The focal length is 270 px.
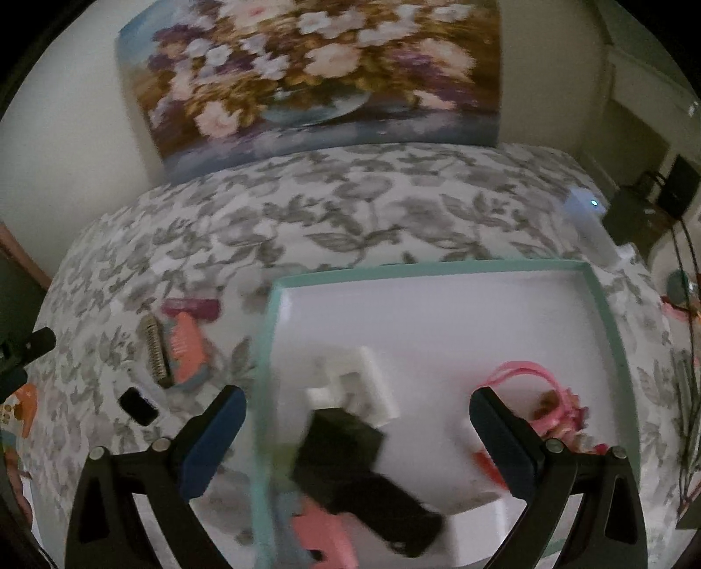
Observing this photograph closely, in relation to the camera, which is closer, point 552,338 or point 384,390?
point 384,390

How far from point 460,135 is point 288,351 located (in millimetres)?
387

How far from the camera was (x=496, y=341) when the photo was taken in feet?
0.631

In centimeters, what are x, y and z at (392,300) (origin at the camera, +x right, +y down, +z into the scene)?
(3.1, -0.7, 22.0)

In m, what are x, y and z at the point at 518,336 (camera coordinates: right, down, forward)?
(0.132, 0.023, 0.191)

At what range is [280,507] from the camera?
137 mm

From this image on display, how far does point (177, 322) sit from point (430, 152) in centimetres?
38.3

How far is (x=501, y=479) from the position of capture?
13.2 cm

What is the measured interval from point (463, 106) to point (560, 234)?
23.1cm

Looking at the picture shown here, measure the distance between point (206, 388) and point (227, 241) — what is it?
172mm

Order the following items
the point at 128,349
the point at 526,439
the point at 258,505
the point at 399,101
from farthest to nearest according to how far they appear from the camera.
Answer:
1. the point at 399,101
2. the point at 128,349
3. the point at 258,505
4. the point at 526,439

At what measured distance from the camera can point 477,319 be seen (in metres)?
0.203

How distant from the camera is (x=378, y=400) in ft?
0.510

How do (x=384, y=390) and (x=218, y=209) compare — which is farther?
(x=218, y=209)

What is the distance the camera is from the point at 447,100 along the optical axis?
0.944 ft

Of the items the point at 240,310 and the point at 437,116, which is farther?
the point at 437,116

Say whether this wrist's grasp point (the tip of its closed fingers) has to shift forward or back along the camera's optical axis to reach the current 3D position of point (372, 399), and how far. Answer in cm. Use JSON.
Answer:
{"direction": "forward", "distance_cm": 2.8}

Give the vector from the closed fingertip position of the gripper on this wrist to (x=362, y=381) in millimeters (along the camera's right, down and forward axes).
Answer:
(3, 9, 34)

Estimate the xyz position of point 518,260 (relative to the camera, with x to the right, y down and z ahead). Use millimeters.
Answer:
(136, -40, 194)

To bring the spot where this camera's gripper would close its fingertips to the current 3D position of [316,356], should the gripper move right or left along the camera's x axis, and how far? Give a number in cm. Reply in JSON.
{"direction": "left", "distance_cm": 3.1}

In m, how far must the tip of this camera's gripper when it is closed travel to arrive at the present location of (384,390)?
0.039

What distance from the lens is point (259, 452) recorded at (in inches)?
6.08

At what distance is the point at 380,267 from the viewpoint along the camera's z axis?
20.6 cm

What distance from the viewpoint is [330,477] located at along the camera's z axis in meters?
0.128

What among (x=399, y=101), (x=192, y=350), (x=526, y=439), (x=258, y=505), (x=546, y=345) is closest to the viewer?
(x=526, y=439)

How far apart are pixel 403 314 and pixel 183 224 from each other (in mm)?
340

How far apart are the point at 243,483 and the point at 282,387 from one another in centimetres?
8.6
